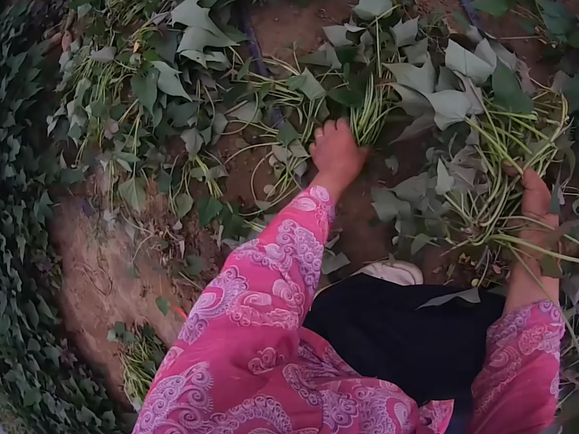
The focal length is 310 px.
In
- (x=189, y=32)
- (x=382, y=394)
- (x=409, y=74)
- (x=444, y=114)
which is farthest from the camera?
(x=189, y=32)

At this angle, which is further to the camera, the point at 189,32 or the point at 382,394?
the point at 189,32

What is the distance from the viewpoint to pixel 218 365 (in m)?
0.17

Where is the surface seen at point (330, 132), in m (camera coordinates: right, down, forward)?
(0.065, -0.142, 0.499)

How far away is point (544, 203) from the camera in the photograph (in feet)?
0.79

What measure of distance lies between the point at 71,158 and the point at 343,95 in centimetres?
80.8

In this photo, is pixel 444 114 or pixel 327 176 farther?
pixel 327 176

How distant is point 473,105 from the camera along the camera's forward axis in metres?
0.31

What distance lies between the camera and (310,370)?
0.34 m

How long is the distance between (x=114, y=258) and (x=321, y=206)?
0.78 m

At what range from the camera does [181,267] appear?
585 mm

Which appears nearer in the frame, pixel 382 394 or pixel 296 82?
pixel 382 394

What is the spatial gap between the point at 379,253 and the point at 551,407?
44.9cm

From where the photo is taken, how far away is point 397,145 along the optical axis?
1.879 ft

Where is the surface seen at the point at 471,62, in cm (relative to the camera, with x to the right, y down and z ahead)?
(23.3, -21.5, 32.1)

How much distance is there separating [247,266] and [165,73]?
424 mm

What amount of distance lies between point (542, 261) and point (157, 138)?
2.228 ft

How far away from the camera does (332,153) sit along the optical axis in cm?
47.2

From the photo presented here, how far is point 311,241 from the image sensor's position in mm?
364

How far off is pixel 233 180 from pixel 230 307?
16.30 inches

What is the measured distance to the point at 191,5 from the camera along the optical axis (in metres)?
0.46

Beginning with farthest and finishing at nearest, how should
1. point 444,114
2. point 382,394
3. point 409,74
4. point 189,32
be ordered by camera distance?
point 189,32
point 409,74
point 444,114
point 382,394

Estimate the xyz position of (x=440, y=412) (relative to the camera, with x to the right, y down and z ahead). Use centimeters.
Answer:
(24.4, 33.0, 39.4)
